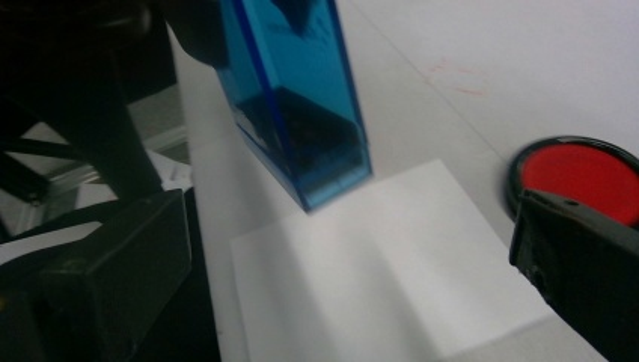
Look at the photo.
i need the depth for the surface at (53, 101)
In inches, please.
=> Roughly 12.6 in.
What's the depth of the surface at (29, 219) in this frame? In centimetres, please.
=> Roughly 112.0 cm.
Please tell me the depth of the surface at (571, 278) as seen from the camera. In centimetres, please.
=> Roughly 7.4 cm.
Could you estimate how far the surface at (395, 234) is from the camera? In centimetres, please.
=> Roughly 19.2 cm.
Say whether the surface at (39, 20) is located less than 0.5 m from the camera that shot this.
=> Yes.
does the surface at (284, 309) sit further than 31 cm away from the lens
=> No.
